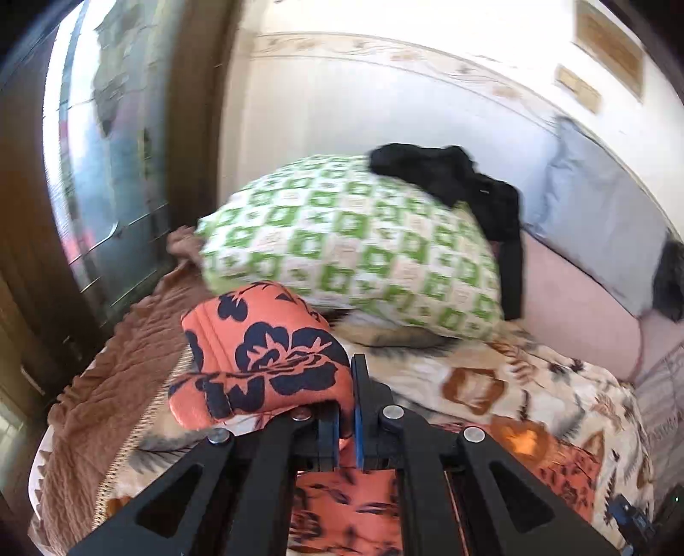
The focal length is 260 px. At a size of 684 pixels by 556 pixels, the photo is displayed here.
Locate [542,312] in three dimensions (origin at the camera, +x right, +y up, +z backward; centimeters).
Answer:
(44.7, -4.1, -45.5)

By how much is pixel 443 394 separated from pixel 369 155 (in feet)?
1.303

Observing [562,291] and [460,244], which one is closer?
[460,244]

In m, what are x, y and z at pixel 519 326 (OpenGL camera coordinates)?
(0.389, -0.072, -0.474)

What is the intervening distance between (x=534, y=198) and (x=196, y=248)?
84.5 cm

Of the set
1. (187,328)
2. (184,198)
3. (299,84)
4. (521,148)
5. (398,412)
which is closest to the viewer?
(398,412)

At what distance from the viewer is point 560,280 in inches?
17.88

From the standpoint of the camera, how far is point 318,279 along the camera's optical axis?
0.341m

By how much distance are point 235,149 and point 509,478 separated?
1.053 metres

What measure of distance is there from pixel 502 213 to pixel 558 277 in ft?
0.735

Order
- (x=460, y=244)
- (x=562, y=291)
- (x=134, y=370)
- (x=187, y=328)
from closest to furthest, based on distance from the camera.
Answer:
(x=187, y=328) → (x=134, y=370) → (x=460, y=244) → (x=562, y=291)

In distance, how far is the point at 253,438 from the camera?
0.065 metres

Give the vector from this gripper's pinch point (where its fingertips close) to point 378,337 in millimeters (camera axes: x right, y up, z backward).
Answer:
(59, -33, -275)

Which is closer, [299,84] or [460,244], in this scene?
[460,244]

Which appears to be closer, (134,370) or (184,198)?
(134,370)

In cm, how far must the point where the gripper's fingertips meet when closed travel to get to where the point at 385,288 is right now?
23.2

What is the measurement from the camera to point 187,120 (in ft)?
1.804

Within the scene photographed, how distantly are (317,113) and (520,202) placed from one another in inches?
24.41

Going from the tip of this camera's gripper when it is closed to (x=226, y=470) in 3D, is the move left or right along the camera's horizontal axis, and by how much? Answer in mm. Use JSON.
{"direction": "left", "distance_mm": 28}

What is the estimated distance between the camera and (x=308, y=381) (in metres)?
0.077

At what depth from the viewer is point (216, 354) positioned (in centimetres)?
10.8

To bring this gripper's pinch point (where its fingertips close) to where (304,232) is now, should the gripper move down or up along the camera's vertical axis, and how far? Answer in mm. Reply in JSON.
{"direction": "up", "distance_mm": 114}

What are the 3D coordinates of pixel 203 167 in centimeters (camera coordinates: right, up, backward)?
(-45.9, 42.0, -71.4)

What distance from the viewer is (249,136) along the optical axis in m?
0.775

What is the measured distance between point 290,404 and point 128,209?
763 mm

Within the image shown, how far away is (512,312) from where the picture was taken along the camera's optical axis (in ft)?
1.508

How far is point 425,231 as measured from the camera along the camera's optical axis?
0.359m
